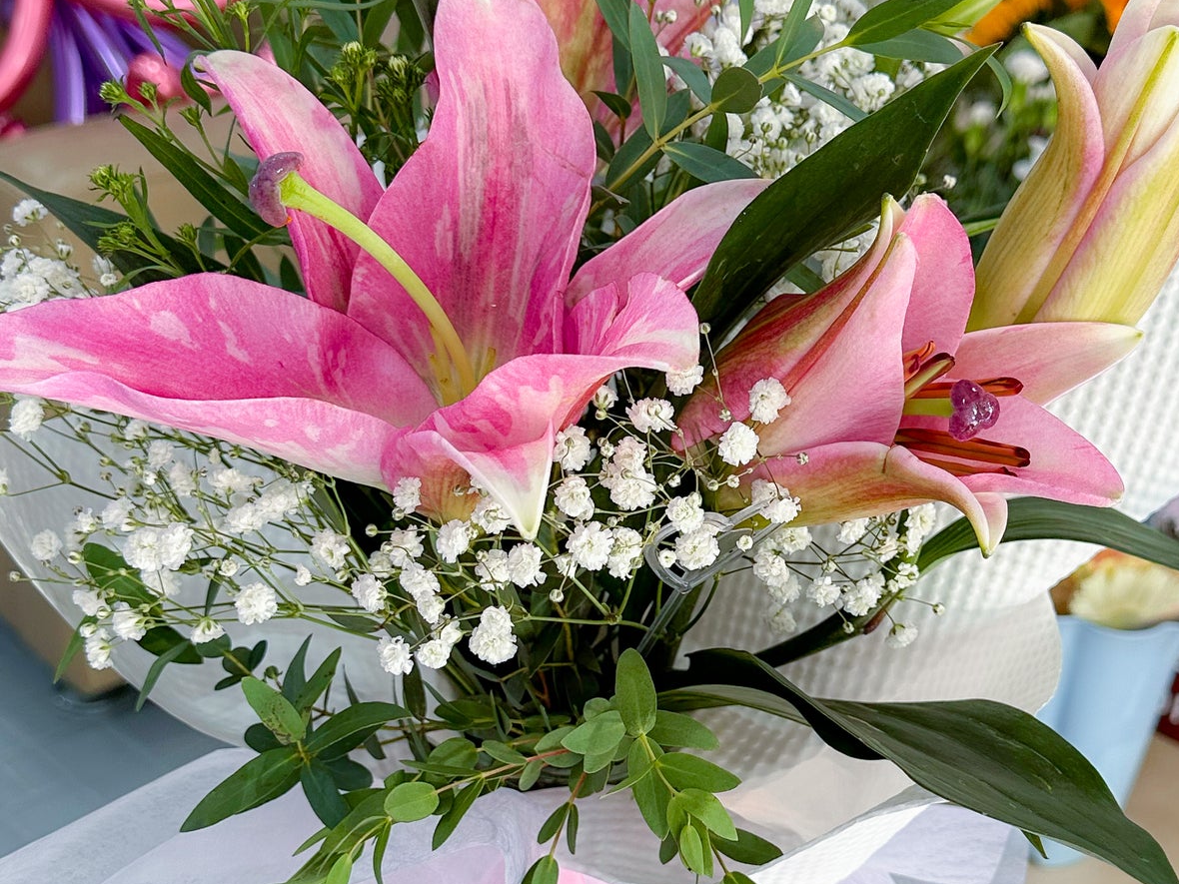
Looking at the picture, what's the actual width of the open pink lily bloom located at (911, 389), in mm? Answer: 120 mm.
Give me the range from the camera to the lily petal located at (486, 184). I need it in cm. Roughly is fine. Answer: 66 cm.
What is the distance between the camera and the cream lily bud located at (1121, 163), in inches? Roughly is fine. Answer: 25 in.
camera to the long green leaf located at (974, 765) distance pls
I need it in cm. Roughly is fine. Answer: 71 cm.
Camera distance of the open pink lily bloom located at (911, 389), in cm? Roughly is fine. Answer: 66 cm.
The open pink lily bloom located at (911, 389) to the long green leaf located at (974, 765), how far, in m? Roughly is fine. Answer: 0.12 m.
